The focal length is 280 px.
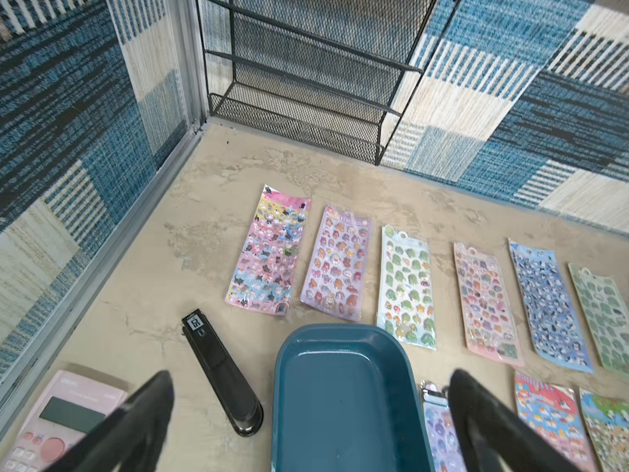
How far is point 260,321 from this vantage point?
0.40m

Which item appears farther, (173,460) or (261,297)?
(261,297)

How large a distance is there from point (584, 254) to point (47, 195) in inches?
37.37

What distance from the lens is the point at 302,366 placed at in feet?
1.24

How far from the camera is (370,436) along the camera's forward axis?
13.90 inches

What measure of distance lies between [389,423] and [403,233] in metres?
0.30

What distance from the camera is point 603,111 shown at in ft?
1.65

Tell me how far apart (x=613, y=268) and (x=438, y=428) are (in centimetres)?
54.6

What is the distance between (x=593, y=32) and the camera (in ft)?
1.39

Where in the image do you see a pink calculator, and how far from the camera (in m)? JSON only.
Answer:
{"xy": [57, 416], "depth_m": 0.296}

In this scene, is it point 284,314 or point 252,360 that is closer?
point 252,360

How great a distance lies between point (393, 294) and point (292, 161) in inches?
12.62

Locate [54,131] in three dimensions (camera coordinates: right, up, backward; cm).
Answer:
(-31.3, 11.9, -32.7)

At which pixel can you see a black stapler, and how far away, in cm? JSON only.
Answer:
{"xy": [225, 378], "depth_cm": 30.0}

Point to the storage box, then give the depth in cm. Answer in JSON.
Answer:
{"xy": [350, 404], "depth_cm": 36.6}

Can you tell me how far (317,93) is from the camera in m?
0.55

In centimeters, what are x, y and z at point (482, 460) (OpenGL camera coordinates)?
(4.9, -6.1, -8.3)

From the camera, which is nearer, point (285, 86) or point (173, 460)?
point (173, 460)

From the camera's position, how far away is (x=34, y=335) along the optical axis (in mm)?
361

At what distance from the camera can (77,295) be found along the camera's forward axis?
1.275 ft
